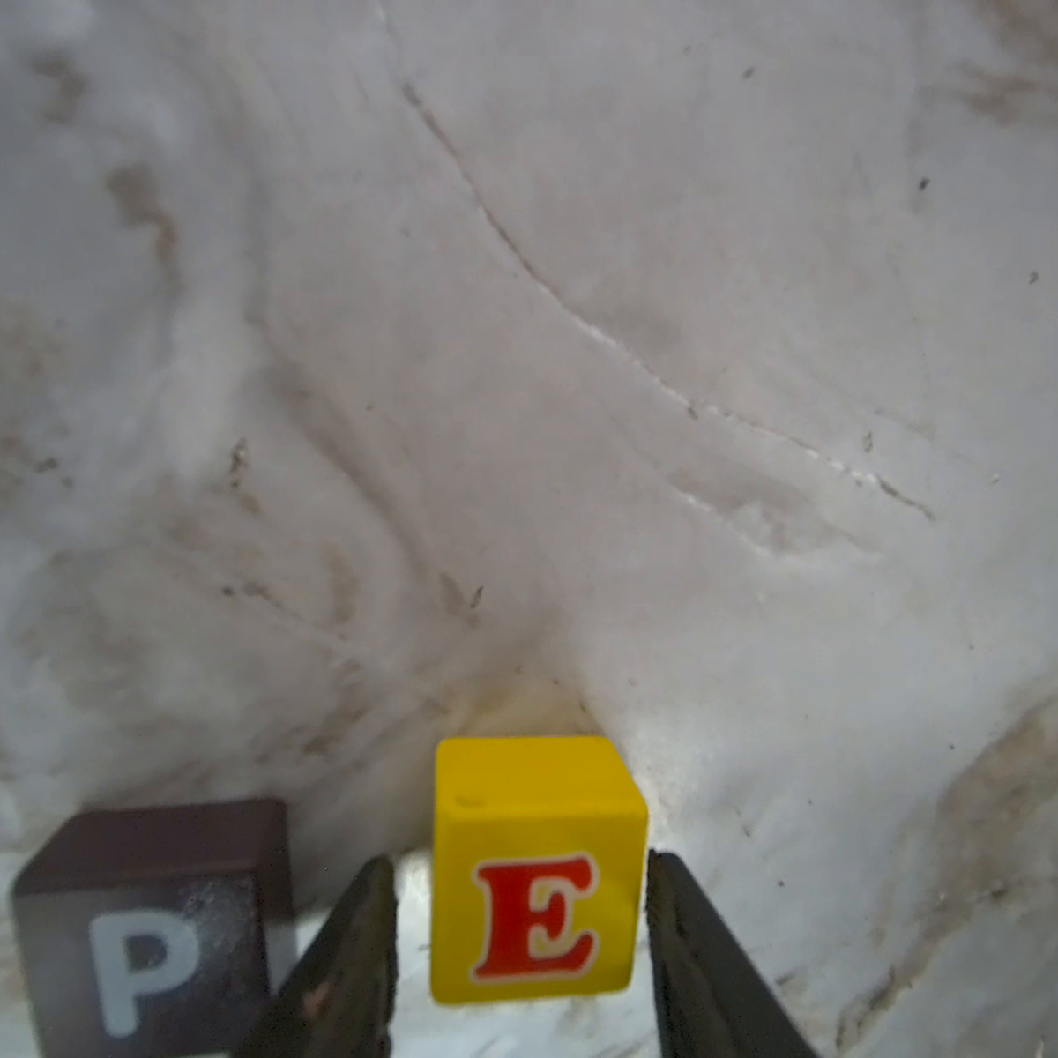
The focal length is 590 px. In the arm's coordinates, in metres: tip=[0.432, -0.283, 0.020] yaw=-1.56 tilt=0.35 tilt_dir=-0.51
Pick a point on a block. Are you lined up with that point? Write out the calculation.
Block: at (536, 802)
Where the gripper would land: (530, 886)
Offset right in the image ≈ -0.002 m
Offset up in the image ≈ 0.021 m
Image right, in the arm's axes = (cos(yaw), sin(yaw)) = (cos(-1.56), sin(-1.56)) = (0.011, -1.000)
Image up, in the arm's axes = (-sin(yaw), cos(yaw)) = (1.000, 0.011)
Move = offset right * image right + offset up * image up = -0.002 * (0.011, -1.000) + 0.021 * (1.000, 0.011) = (0.021, 0.002) m
Goal = tip + move = (0.432, -0.283) + (0.021, 0.002) = (0.453, -0.281) m
Length of the move = sqrt(0.021^2 + 0.002^2) = 0.021 m
Lined up (within 0.02 m)? 0.021 >= 0.02, so no
